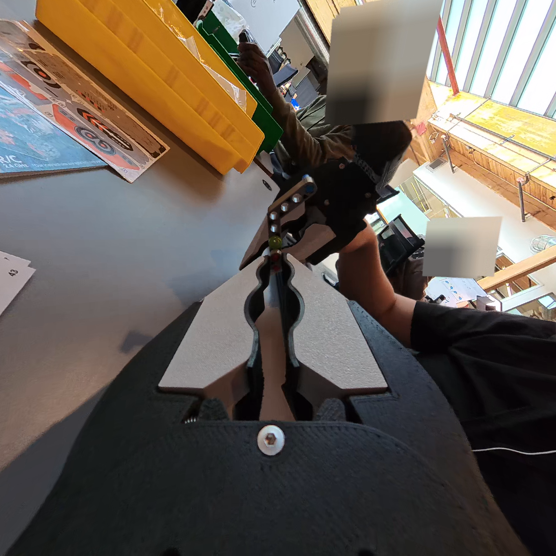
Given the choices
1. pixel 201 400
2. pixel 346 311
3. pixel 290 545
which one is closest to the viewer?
pixel 290 545

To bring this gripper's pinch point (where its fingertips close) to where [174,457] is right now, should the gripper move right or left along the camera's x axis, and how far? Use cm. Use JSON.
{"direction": "left", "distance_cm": 2.1}

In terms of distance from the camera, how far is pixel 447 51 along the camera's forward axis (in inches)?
190.36

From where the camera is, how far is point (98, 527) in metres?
0.040

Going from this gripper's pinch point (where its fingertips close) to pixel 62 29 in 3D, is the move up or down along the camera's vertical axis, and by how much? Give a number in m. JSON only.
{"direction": "up", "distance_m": 0.275}

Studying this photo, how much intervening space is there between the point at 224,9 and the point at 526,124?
19.589 ft

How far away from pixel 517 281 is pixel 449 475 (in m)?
5.834

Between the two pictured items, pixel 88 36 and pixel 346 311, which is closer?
pixel 346 311

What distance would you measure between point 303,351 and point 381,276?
1.151 feet

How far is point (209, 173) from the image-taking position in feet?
1.272

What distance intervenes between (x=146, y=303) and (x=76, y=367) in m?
0.060

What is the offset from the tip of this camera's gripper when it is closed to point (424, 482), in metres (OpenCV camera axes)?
(0.028, 0.053, -0.109)

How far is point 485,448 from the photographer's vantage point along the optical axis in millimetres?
266

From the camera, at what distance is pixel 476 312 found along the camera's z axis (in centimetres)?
38.8

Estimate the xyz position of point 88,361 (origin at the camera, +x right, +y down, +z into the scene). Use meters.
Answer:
(-0.110, 0.048, 0.135)

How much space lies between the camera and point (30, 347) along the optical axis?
120 mm

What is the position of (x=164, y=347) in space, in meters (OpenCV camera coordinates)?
(-0.037, 0.023, 0.076)

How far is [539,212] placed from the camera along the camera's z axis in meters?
4.281

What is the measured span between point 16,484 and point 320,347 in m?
0.138

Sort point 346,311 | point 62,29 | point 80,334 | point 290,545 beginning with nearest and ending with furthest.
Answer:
point 290,545 < point 346,311 < point 80,334 < point 62,29

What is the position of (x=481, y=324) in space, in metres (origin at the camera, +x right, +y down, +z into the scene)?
(0.319, 0.072, 0.366)

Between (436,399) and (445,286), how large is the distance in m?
2.797

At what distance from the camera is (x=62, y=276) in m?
0.148

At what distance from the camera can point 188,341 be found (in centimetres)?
7.8

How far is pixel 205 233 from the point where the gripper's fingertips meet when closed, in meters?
0.166

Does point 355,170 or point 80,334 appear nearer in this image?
point 80,334
